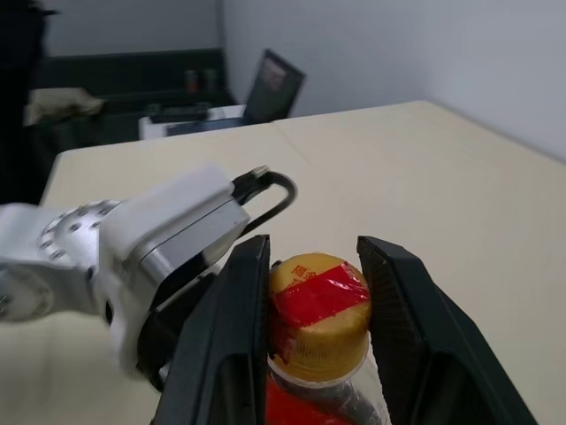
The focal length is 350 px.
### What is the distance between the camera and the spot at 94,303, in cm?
~19.4 cm.

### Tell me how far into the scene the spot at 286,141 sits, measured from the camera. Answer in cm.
~65.3 cm.

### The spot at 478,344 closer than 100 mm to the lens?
Yes.

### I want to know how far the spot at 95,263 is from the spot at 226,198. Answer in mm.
~99 mm.

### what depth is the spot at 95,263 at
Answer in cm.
~17.9 cm.

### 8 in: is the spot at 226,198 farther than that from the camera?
No.

